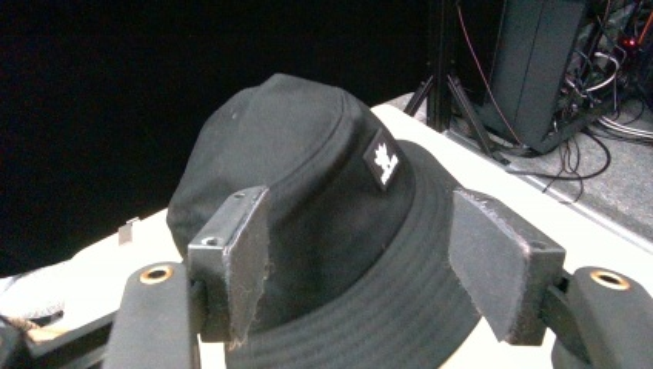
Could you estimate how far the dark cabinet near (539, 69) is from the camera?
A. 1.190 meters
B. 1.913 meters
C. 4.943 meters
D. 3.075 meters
A.
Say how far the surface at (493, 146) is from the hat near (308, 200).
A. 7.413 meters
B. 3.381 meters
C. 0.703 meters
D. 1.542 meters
D.
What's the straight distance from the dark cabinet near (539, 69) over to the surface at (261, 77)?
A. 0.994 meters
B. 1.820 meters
A.
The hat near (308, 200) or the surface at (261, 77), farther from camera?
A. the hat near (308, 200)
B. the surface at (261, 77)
B.
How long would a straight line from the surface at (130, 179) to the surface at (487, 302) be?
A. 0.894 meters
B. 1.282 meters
B.
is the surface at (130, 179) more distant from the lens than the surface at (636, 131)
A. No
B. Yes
A.
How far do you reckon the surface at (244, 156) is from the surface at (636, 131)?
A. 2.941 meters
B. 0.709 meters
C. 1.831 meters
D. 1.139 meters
C.
